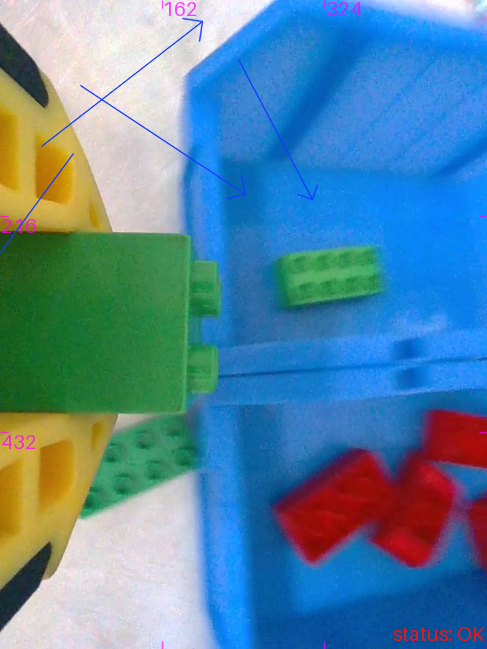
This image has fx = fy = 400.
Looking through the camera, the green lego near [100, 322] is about 6.8 cm away.
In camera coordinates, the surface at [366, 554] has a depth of 24.4 cm.
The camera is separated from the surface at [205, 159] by 19.5 cm.
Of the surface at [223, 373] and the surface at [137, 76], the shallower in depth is the surface at [223, 373].
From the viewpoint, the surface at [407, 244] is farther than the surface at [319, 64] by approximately 10.9 cm.
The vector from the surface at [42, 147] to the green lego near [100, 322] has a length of 2.9 cm.
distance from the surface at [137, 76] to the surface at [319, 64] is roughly 13.2 cm
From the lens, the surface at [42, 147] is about 6.2 cm away.
